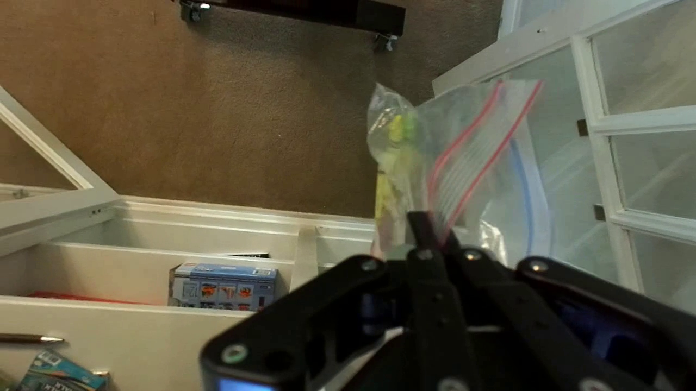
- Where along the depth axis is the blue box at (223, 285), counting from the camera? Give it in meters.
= 0.781
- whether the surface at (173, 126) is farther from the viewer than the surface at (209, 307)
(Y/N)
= Y
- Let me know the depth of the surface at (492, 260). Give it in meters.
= 0.127
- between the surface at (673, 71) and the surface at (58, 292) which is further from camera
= surface at (58, 292)
